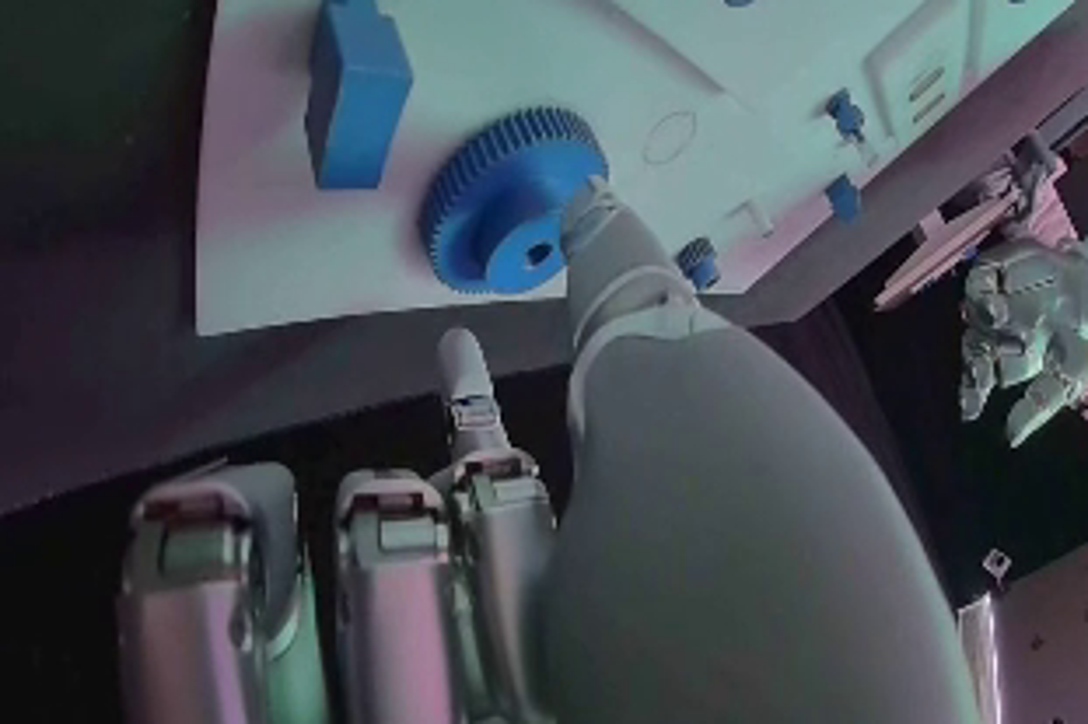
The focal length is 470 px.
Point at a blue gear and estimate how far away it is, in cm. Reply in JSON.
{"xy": [495, 208], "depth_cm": 12.3}
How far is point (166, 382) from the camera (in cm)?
12.1
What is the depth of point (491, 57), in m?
0.096
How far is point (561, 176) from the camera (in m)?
0.127
